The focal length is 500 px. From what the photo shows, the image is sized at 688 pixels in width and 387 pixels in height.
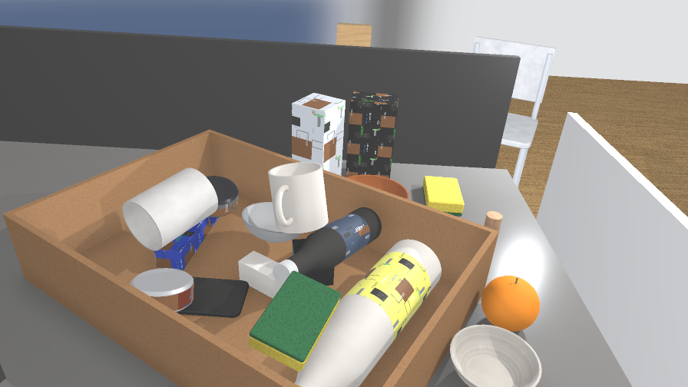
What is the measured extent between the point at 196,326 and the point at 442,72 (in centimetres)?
87.9

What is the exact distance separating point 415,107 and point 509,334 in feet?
2.285

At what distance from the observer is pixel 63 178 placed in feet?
3.427

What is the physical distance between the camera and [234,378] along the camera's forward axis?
531mm

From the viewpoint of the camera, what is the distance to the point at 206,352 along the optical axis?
0.542 metres

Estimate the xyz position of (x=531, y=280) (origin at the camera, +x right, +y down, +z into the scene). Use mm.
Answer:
(315, 146, 835)

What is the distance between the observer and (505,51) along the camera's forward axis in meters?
2.687

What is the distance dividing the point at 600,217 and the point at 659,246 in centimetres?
18.4

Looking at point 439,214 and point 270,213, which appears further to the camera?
point 270,213

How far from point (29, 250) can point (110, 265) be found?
0.124 metres

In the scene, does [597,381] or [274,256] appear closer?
[597,381]

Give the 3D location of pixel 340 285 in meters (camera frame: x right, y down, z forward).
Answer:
(-0.006, 0.147, 0.794)

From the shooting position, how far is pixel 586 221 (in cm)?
102.0

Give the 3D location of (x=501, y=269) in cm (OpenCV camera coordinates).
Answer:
(27.1, 13.1, 85.6)

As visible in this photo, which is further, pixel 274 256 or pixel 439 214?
pixel 274 256

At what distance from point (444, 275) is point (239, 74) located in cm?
71.0

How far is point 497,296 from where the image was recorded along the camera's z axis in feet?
2.305

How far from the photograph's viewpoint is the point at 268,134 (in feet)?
4.219

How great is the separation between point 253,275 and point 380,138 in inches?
16.69

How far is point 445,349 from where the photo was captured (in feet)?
2.203

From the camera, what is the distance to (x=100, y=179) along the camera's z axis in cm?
82.0
